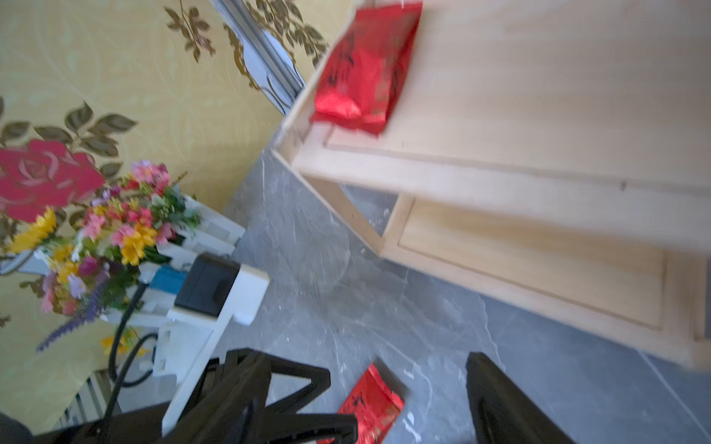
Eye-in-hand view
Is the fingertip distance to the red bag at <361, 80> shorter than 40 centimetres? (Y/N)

Y

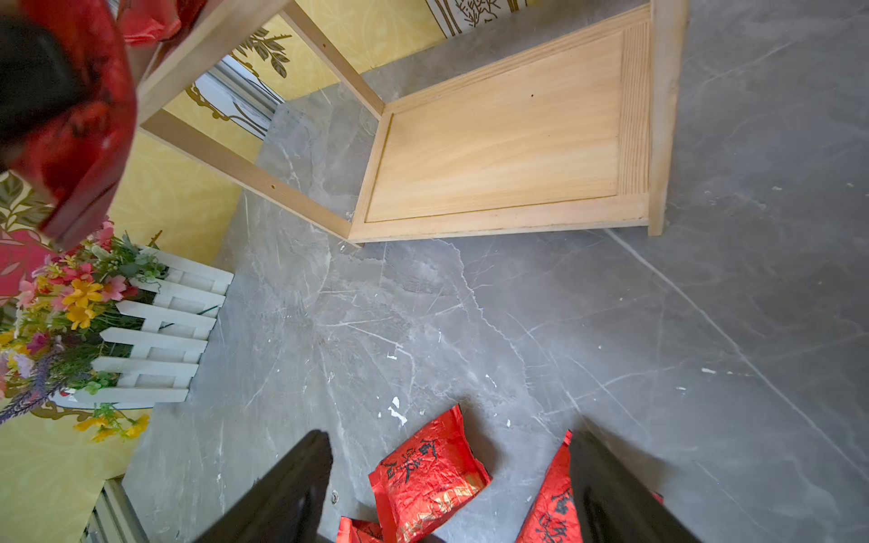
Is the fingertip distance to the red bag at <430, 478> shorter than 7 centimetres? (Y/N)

N

